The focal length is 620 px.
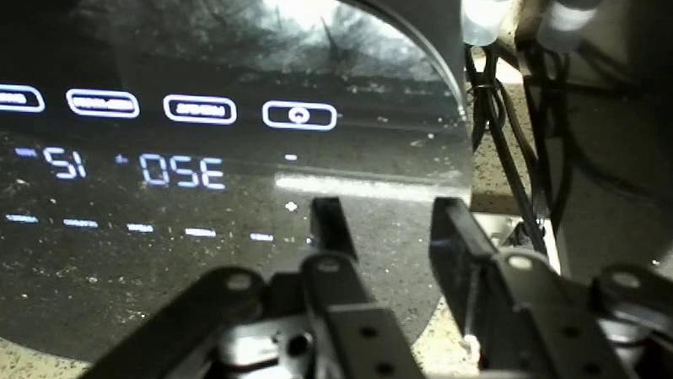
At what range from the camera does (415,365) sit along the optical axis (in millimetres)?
93

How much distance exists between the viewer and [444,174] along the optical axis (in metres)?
0.22

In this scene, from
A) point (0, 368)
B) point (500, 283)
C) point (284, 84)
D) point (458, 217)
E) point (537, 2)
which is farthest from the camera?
point (537, 2)

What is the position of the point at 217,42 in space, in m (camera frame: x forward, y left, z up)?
(0.178, 0.035, 0.043)

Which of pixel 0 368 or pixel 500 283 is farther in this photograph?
pixel 0 368

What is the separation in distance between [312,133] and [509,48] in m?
0.36

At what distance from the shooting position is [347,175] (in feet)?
0.72

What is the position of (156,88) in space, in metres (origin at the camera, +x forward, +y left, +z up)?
(0.192, 0.057, 0.032)

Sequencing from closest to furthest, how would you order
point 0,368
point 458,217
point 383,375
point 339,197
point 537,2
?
point 383,375
point 458,217
point 339,197
point 0,368
point 537,2

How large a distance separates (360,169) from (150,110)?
2.91 inches

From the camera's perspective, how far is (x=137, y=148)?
21.3 centimetres

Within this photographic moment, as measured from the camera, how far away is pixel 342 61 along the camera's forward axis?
18.1cm

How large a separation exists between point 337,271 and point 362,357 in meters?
0.04

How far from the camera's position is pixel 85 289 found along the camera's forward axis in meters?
0.29

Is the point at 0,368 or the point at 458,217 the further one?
the point at 0,368

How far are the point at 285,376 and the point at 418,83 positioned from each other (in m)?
0.10

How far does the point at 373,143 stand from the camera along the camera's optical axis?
20.6 centimetres

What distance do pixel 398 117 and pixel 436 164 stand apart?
0.03 m

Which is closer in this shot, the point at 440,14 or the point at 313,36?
the point at 313,36

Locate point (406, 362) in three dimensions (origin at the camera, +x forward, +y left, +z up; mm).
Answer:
(93, -10, -25)

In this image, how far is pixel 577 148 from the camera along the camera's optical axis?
40.3 centimetres

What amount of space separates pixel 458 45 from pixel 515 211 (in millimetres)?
286

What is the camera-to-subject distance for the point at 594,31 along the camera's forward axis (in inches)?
16.86
